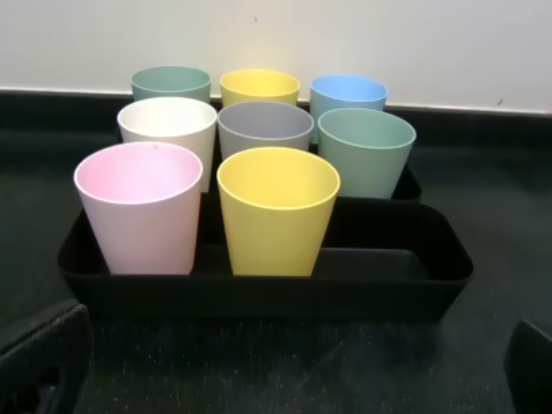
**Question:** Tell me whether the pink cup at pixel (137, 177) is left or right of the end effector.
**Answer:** left

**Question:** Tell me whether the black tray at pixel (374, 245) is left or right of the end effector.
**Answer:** right

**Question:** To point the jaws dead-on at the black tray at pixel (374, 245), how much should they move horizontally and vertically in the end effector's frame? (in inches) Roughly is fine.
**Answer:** 2 inches right, 4 inches down

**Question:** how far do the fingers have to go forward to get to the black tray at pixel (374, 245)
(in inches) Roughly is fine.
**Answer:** 9 inches

